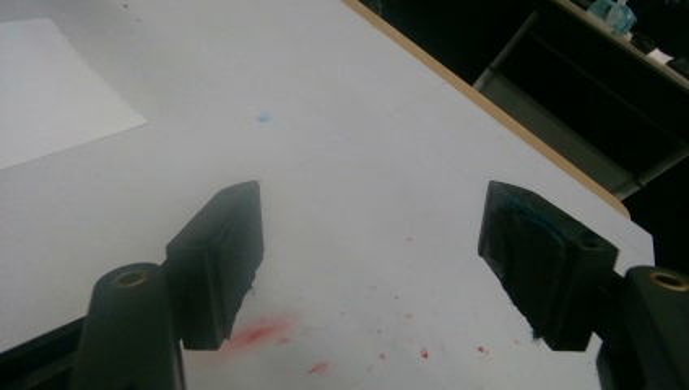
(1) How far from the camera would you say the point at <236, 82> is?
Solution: 26.1 centimeters
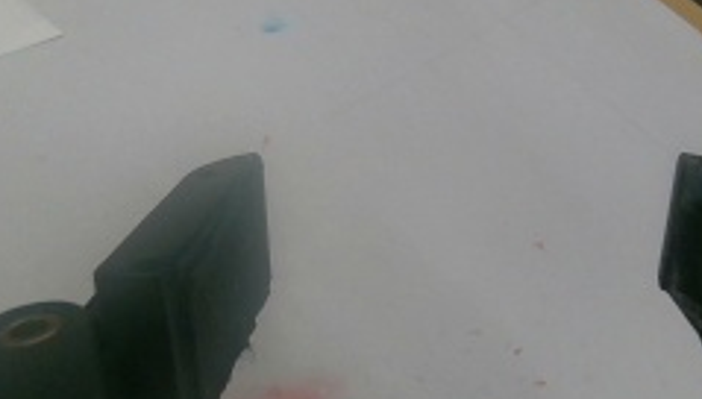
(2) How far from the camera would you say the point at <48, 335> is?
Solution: 6.8 centimeters
